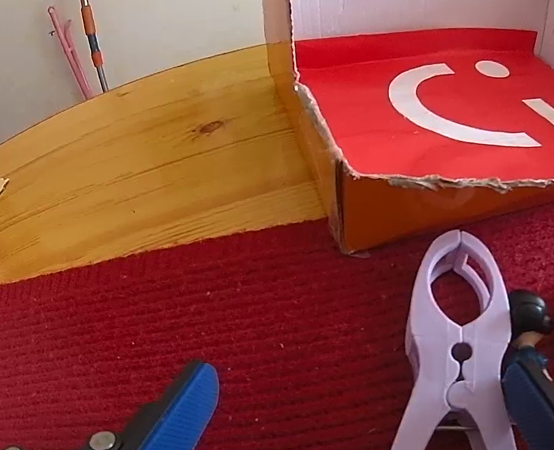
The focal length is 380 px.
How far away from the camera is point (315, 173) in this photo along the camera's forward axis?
189 mm

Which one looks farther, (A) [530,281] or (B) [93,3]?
(B) [93,3]

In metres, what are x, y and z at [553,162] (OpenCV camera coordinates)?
(0.161, -0.042, 0.178)

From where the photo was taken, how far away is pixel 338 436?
0.361 ft

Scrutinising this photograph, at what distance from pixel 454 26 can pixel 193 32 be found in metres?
1.062

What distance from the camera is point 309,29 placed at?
0.909 ft

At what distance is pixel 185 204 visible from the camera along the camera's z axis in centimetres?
21.3

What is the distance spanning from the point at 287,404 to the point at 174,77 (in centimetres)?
34.3

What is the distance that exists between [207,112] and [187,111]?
0.79 inches

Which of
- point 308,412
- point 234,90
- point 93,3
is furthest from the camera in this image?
point 93,3

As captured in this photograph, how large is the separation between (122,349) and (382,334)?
11.0 cm

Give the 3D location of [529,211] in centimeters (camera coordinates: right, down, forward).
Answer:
(12.7, -0.9, 16.1)

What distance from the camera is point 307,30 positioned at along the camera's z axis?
10.91 inches

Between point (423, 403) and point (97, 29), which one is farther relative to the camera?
point (97, 29)

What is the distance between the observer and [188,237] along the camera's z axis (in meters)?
0.193

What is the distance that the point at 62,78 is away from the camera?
1104 millimetres

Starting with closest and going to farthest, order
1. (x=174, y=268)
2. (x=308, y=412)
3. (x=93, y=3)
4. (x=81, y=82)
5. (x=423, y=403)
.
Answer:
(x=423, y=403)
(x=308, y=412)
(x=174, y=268)
(x=93, y=3)
(x=81, y=82)

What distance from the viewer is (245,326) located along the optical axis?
0.480 feet

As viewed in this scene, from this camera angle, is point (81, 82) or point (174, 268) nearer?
point (174, 268)

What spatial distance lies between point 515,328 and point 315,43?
0.261m

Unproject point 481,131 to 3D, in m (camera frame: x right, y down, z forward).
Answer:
(0.128, -0.063, 0.211)

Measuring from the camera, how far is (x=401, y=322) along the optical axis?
0.442 ft

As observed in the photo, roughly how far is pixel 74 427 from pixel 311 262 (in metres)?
0.129
